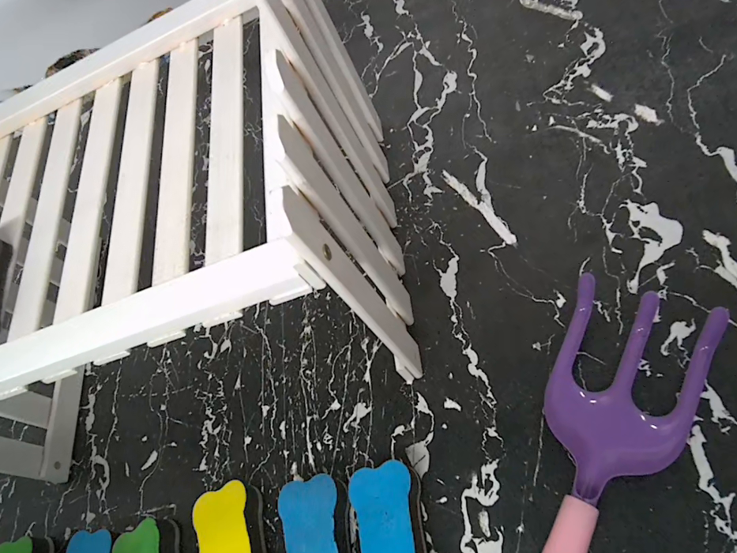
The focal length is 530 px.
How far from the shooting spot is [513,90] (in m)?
0.395

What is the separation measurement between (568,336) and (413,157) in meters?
0.180

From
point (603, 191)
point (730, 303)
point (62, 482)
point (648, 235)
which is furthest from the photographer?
point (62, 482)

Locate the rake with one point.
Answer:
(611, 430)

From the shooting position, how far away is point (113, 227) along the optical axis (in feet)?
0.952

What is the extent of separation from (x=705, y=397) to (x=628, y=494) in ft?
0.200

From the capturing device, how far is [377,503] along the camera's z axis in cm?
29.0

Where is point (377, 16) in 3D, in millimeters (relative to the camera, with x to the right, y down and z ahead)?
(10, -218, 492)

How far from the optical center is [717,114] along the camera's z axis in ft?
1.056

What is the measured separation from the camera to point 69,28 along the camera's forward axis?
60.7 centimetres

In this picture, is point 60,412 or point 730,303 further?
point 60,412

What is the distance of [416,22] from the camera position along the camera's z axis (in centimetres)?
46.9

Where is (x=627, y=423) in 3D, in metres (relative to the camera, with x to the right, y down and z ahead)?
(0.132, 0.070, 0.261)

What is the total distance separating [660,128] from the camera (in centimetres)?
33.3

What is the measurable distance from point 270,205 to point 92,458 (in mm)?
300

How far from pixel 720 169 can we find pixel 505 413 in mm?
186

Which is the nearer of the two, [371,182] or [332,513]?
[332,513]

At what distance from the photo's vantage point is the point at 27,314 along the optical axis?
0.291 meters
